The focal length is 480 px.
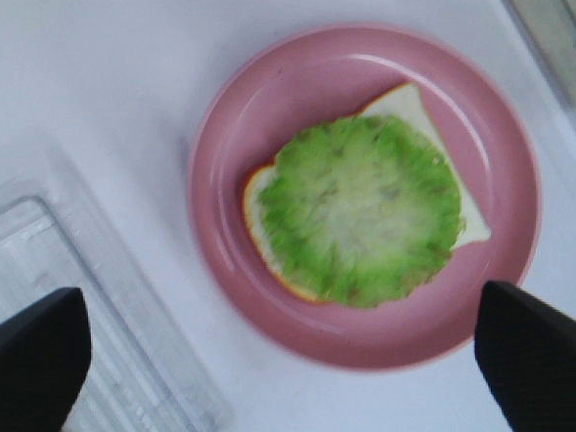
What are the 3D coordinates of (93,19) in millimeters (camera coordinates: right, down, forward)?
(-117, -118, 286)

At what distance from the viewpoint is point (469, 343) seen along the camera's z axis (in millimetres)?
324

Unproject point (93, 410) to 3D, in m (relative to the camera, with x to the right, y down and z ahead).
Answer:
(-0.119, 0.119, 0.304)

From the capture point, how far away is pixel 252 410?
0.313 metres

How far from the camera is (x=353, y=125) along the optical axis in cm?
27.6

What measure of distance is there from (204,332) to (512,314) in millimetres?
230

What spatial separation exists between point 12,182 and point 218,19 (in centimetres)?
15.9

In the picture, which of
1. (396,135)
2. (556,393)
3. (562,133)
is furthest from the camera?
(562,133)

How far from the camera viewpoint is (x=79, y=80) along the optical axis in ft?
0.944

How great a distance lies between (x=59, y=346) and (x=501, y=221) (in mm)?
272

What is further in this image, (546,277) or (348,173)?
(546,277)

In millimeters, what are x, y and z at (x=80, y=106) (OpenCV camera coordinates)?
(-125, -66, 289)

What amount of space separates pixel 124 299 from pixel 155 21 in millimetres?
171

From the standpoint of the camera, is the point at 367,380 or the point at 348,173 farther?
the point at 367,380

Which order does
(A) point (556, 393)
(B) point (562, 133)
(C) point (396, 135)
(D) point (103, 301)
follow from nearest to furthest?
(A) point (556, 393), (C) point (396, 135), (D) point (103, 301), (B) point (562, 133)

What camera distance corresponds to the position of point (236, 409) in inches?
12.28

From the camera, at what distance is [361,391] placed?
0.318 metres

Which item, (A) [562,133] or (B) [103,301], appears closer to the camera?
(B) [103,301]

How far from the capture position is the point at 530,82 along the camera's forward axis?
31.8 centimetres

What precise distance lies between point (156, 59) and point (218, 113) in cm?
5.6

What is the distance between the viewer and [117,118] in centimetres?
29.2

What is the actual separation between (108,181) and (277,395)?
0.171 meters

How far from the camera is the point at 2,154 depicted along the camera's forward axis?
287 millimetres
